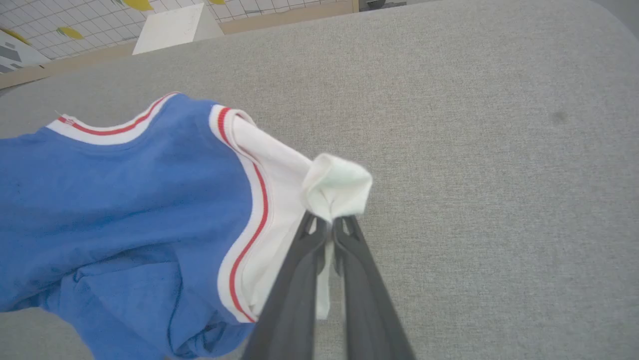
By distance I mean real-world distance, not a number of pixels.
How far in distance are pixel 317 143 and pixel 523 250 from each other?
0.640ft

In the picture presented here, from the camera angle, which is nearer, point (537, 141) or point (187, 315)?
point (187, 315)

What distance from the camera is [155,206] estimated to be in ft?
0.54

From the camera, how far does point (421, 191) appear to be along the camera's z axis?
8.42 inches

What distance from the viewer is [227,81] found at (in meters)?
0.30

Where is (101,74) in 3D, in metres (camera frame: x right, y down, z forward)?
(-0.341, -0.161, 0.369)

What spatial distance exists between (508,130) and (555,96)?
0.209 ft

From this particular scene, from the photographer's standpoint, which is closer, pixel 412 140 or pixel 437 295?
pixel 437 295

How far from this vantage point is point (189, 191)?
0.521 ft

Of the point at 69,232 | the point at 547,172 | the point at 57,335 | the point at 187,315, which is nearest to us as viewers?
the point at 187,315

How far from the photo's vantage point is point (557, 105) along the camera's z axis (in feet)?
0.74

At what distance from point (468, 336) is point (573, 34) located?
33.2cm

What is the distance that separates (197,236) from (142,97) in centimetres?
27.2

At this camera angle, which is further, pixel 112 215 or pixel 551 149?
pixel 551 149

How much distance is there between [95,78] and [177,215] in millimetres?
373

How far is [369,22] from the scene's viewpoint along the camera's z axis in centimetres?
30.7

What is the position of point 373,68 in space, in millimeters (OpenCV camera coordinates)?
(58, -122, 272)

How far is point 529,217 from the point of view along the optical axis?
19.6 centimetres

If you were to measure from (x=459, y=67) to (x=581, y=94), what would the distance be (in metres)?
0.12

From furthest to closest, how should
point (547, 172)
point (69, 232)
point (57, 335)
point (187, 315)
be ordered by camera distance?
point (57, 335) → point (547, 172) → point (69, 232) → point (187, 315)

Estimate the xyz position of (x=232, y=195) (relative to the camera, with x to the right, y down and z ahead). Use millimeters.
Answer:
(-56, 11, 157)

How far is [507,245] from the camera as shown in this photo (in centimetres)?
19.2

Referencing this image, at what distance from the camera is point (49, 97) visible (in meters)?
0.38
